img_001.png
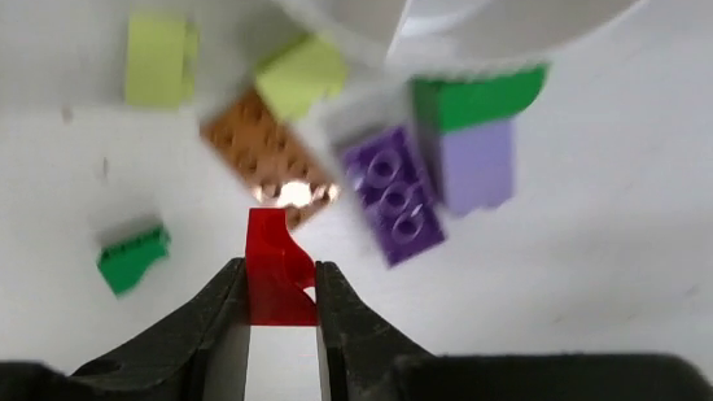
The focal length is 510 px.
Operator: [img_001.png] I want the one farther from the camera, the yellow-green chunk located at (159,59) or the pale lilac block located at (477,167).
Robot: The pale lilac block.
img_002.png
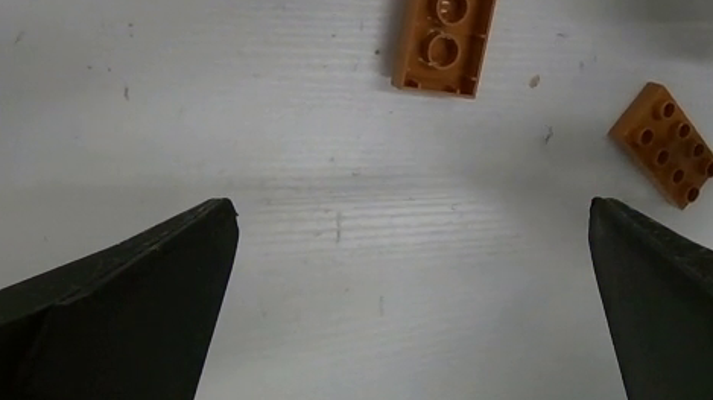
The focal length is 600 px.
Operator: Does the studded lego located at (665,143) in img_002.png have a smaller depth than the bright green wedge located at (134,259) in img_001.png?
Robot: No.
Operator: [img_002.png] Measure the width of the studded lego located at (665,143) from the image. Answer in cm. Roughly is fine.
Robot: Approximately 3 cm.
